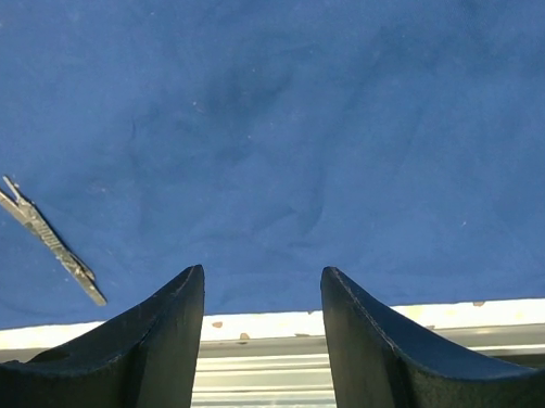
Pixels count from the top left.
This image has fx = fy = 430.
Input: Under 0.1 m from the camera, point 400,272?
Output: no
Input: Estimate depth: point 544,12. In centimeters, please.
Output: 19.9 cm
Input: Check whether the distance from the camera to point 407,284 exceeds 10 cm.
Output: yes
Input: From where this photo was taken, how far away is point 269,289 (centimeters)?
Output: 30.9 cm
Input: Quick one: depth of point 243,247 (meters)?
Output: 0.292 m
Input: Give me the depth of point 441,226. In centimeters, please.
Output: 26.4 cm
